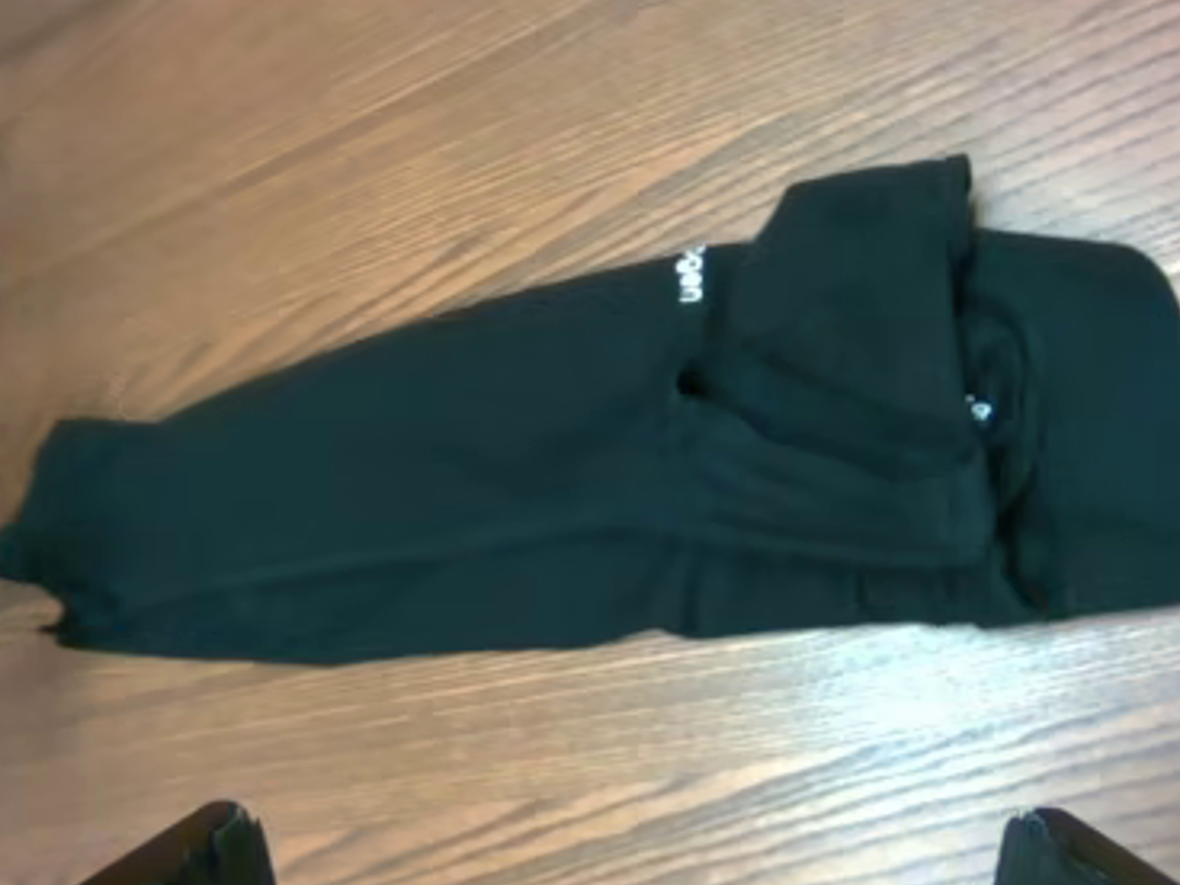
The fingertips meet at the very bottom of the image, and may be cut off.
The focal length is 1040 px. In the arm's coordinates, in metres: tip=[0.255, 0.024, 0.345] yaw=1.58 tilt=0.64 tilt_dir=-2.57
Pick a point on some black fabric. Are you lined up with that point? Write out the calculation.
Black fabric: at (598, 463)
Where the gripper would land, going straight down: (957, 651)
Gap right in the picture ≈ -0.148 m
Gap up in the picture ≈ 0.080 m
Picture right, in the arm's axes = (cos(yaw), sin(yaw)) = (cos(1.58), sin(1.58)) = (-0.009, 1.000)
Picture up, in the arm's axes = (-sin(yaw), cos(yaw)) = (-1.000, -0.009)
Move = gap right * picture right + gap up * picture up = -0.148 * (-0.009, 1.000) + 0.080 * (-1.000, -0.009) = (-0.079, -0.149) m
New position = tip + move = (0.255, 0.024) + (-0.079, -0.149) = (0.176, -0.125) m
Distance to move = sqrt((-0.079)^2 + (-0.149)^2) = 0.169 m
Lined up (within 0.02 m)? 0.169 >= 0.02, so no
